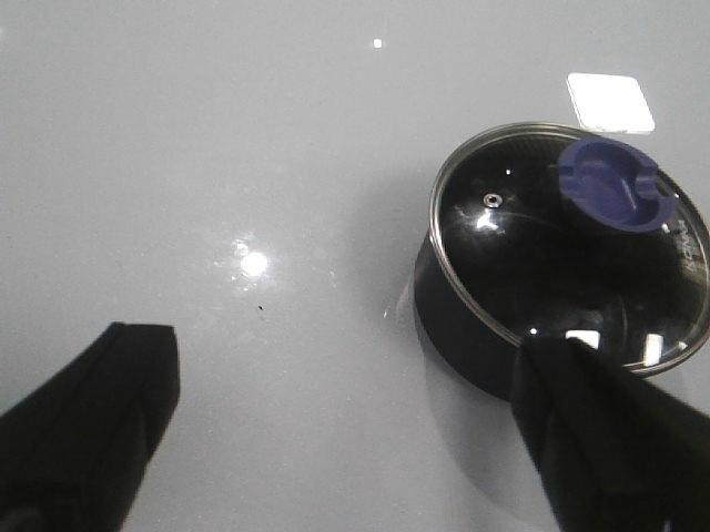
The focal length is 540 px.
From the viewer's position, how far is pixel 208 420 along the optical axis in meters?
0.33

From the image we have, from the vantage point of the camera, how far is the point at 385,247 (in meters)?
0.41

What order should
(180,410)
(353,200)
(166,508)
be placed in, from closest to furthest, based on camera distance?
(166,508) < (180,410) < (353,200)

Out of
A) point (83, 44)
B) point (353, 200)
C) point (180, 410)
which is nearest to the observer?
point (180, 410)

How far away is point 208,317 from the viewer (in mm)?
363

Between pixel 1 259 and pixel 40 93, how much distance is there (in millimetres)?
158

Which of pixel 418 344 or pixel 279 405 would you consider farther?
pixel 418 344

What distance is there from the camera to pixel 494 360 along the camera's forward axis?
1.025 ft

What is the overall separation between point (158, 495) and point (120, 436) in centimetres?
26.6

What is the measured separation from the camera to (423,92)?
19.74 inches

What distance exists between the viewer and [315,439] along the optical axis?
0.33 m

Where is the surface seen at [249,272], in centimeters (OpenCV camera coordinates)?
(-7.6, 2.2, 38.4)

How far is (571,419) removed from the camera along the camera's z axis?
8.5 centimetres

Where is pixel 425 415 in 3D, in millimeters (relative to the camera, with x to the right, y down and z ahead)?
(44, 110, 346)

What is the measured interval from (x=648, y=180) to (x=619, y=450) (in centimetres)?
24.3

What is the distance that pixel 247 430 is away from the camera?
0.33 meters

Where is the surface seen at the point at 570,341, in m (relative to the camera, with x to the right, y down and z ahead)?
(0.040, 0.019, 0.101)

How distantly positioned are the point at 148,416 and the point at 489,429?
29.5 centimetres

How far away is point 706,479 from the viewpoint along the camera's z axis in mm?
70

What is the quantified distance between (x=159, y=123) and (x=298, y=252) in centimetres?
16.7

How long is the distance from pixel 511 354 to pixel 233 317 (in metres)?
0.18

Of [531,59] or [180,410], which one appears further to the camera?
[531,59]

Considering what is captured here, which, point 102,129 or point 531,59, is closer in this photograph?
point 102,129
